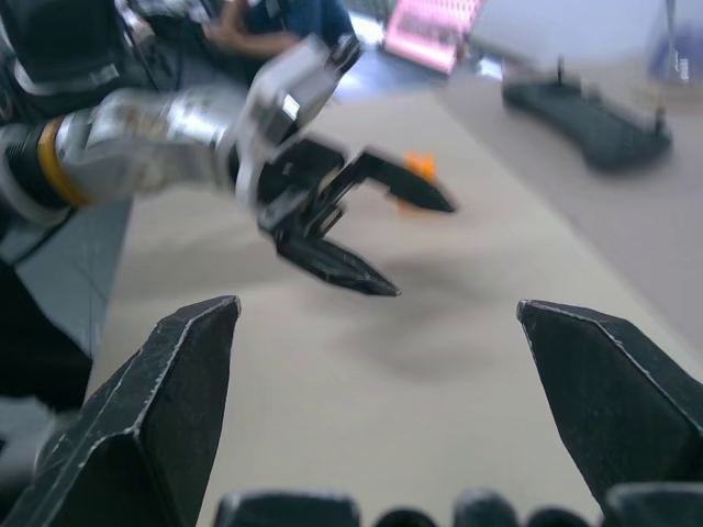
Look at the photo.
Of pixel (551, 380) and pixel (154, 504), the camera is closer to pixel (154, 504).
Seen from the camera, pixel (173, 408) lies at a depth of 64 millimeters.
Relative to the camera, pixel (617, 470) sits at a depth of 70 millimeters.
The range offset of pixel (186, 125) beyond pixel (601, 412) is 231 millimeters.
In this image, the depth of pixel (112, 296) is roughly 342 millimeters.
